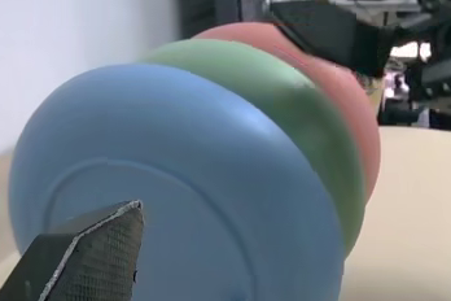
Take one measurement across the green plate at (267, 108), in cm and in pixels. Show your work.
Actual size ≈ 14.0 cm
Edge pixels: (192, 39), (365, 199)
Size in pixels = √((365 - 192)² + (199 - 39)²) = 236 px
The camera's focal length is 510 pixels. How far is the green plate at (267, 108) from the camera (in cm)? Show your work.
Distance from the camera = focal length × actual size / size in pixels = 510 × 14.0 / 236 = 30.3 cm
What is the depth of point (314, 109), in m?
0.28
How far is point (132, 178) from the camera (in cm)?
22.7
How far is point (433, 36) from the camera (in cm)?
21.9
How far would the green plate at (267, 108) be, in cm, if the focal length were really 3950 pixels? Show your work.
Distance from the camera = focal length × actual size / size in pixels = 3950 × 14.0 / 236 = 234.3 cm
